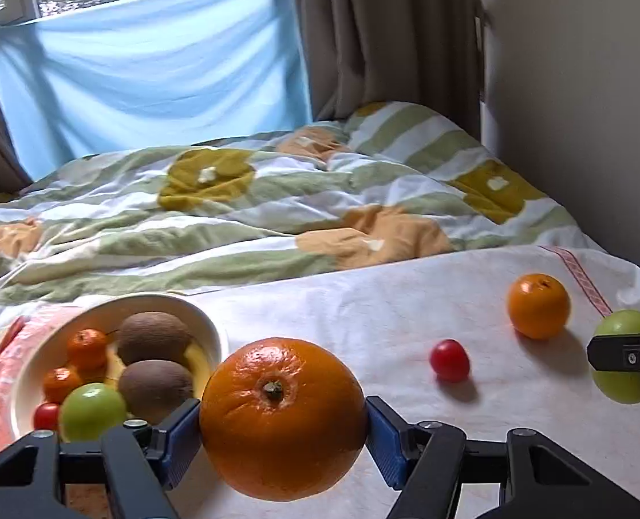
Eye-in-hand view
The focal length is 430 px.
Operator: Is the cream bowl seen at [206, 321] less than 0.8m from the camera? Reply YES or NO.
Robot: YES
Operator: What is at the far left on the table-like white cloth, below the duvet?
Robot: A bowl of fruit
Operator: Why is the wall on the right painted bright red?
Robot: It isn't red; it's grayish.
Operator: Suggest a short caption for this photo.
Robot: Robot gripper holding an orange over a bed
